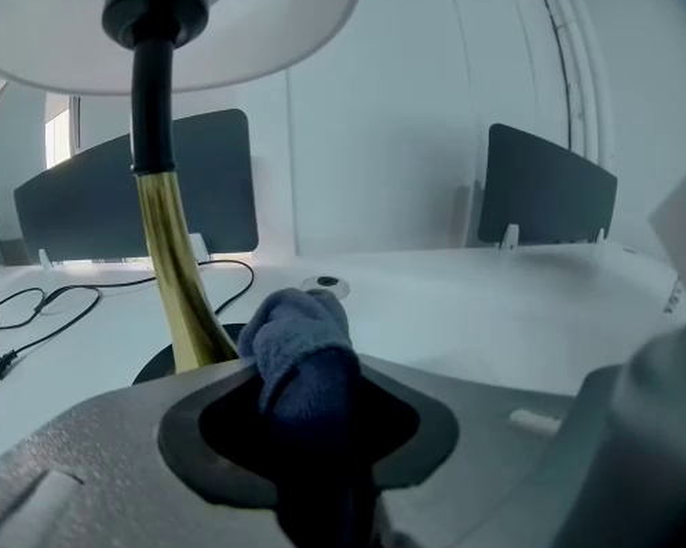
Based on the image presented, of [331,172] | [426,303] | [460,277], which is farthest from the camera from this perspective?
[331,172]

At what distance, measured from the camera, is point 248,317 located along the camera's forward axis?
0.698 feet

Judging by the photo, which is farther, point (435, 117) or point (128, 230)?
point (435, 117)

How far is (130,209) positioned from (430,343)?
0.52 meters

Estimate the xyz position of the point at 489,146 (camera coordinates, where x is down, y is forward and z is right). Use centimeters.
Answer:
(-23.3, 32.1, 28.9)

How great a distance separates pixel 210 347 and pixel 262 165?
362mm

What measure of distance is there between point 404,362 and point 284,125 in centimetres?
41.4

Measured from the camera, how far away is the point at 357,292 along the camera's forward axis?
27.3 cm

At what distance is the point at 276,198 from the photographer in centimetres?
37.9

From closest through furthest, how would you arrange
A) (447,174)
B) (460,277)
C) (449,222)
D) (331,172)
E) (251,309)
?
(251,309) → (460,277) → (331,172) → (447,174) → (449,222)

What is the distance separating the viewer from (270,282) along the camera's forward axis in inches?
11.27

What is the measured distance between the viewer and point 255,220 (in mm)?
322

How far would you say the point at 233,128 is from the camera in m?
0.25

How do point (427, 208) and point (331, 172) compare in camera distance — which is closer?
point (331, 172)

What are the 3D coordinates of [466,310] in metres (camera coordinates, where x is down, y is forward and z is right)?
(0.046, 0.244, 0.152)

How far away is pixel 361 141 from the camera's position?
0.38m

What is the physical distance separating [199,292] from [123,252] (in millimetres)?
438

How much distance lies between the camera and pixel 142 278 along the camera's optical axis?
0.26 meters

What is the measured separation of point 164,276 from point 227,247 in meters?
0.29

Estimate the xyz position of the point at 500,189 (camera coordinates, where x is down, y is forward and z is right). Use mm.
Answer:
(-162, 357, 324)

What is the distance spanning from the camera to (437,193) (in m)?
0.46

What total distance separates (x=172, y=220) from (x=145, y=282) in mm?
320

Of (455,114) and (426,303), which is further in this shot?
(455,114)
